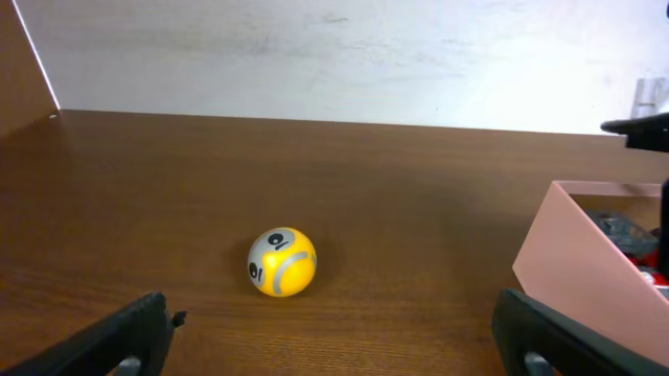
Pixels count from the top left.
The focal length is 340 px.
Query: Would the yellow ball survive a crop that discards everything to the right of the gripper?
Options: yes | no
Result: yes
Query: From the camera's view, which side of the gripper is the yellow ball not on, right or left?
Options: right | left
Result: right
